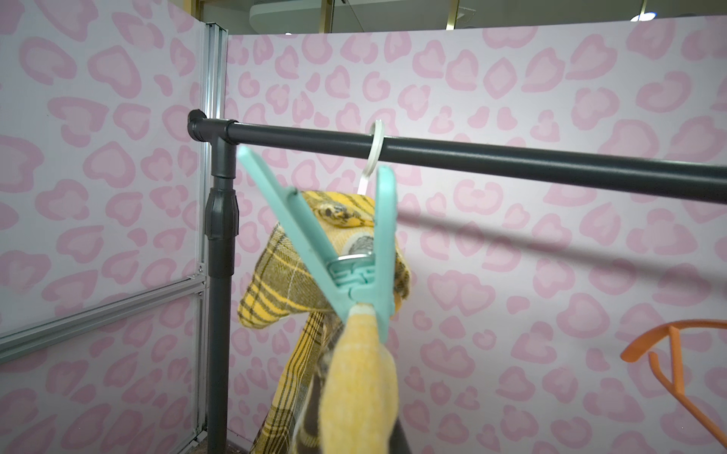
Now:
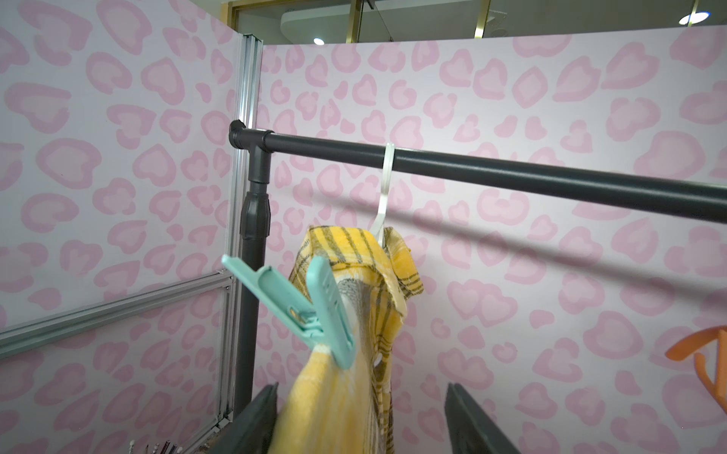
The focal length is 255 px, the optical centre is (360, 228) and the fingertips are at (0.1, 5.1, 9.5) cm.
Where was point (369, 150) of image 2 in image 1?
[345, 139]
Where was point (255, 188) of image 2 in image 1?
[219, 183]
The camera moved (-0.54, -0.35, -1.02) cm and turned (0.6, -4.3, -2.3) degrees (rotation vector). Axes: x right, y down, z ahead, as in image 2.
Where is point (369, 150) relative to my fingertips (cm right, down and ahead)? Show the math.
Match in image 1: (345, 139)
Lens distortion: small
With the camera's turn undone = (345, 139) rotated by (-0.6, 4.3, 2.3) degrees = (368, 142)
Shift in y = 142 − 150 = -8 px, too small to triangulate
Estimated depth ≈ 22.2 cm
Right of the camera ≈ 0.7 cm
Down from the camera ≈ -6.3 cm
From the fingertips = (right, down, depth) − fingertips = (0.7, -6.3, 22.2) − (0.1, 5.1, 9.5) = (0.6, -11.4, 12.7) cm
Would the fingertips close on that exact spot? no
